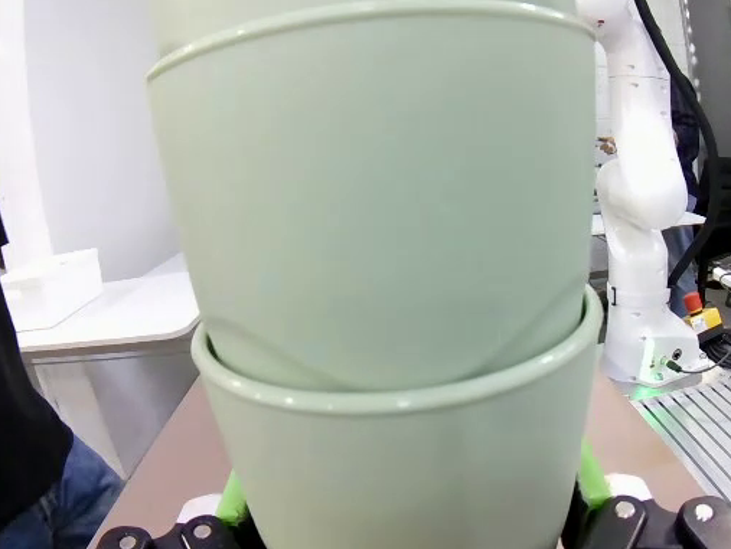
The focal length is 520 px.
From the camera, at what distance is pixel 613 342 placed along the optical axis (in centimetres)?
88.2

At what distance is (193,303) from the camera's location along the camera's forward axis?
1316mm

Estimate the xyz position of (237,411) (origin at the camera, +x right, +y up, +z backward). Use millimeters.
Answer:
(-21, -22, -81)

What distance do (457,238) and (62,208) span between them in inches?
86.22

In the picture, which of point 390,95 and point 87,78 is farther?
point 87,78

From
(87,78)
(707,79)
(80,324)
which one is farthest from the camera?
(707,79)

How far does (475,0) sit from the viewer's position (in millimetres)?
57

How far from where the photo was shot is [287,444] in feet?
0.255

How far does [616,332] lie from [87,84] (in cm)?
233.6

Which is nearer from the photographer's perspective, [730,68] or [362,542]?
[362,542]

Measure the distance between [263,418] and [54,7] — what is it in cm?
243.4

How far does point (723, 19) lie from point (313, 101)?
430.0cm

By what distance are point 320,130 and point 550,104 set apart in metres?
0.031

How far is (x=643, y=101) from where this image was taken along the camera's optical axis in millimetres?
703

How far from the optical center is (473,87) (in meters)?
0.060

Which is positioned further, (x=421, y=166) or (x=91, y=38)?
(x=91, y=38)

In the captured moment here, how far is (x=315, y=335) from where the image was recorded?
0.234ft

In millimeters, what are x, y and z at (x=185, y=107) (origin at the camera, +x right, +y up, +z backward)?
(-25, 23, -67)

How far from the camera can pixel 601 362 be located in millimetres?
924

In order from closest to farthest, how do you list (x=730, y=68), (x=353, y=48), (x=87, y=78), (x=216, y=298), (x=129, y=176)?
(x=353, y=48) < (x=216, y=298) < (x=87, y=78) < (x=129, y=176) < (x=730, y=68)

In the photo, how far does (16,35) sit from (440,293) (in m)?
2.207

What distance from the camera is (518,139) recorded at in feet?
0.211

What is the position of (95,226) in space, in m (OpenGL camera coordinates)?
(-1.206, 0.215, -2.128)
